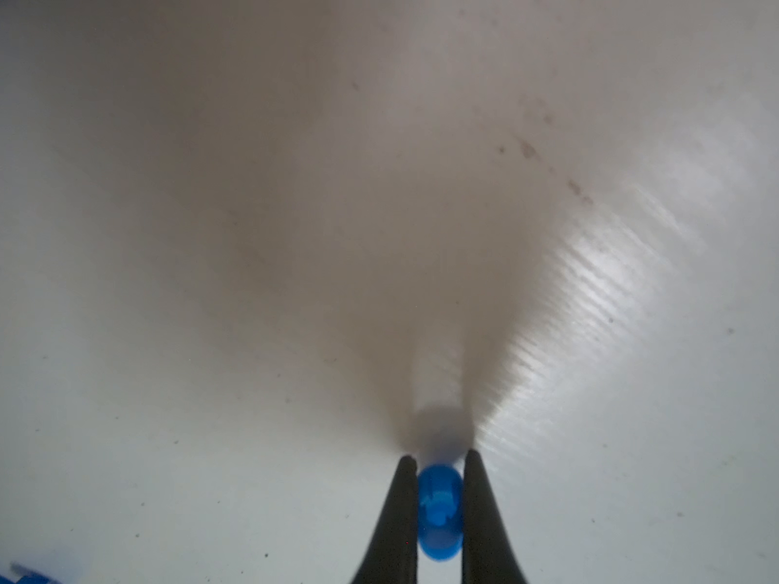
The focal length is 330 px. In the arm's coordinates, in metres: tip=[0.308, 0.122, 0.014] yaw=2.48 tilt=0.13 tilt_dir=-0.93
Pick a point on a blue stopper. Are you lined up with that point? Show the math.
Blue stopper: pixel (439, 479)
Where the gripper would land: (434, 468)
Error right in the image ≈ 0.001 m
Error up in the image ≈ -0.003 m
Image right, in the arm's axes = (cos(yaw), sin(yaw)) = (cos(2.48), sin(2.48)) = (-0.789, 0.614)
Image up, in the arm's axes = (-sin(yaw), cos(yaw)) = (-0.614, -0.789)
Move = error right × image right + error up × image up = 0.001 × (-0.789, 0.614) + (-0.003) × (-0.614, -0.789) = (0.001, 0.003) m
Goal = tip + move = (0.308, 0.122) + (0.001, 0.003) = (0.309, 0.125) m
Distance to move = √(0.001² + 0.003²) = 0.003 m
Lined up (within 0.02 m)? 0.003 < 0.02, so yes
